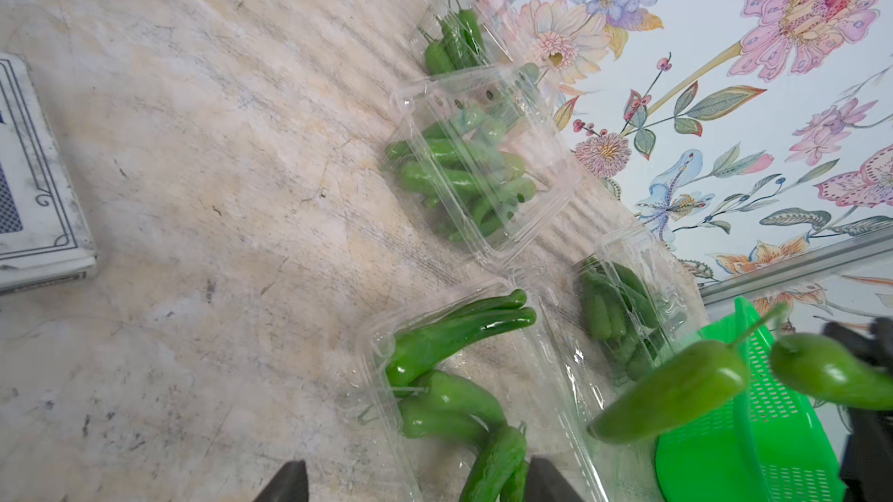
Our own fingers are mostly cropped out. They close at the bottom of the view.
**sideways offset the green basket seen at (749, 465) vs gripper
a) left: 27.3 centimeters
b) right: 27.3 centimeters**
b

**How far should I advance the hand so its fingertips are level with the green basket?
a) 26.0 centimeters
b) 14.3 centimeters**
b

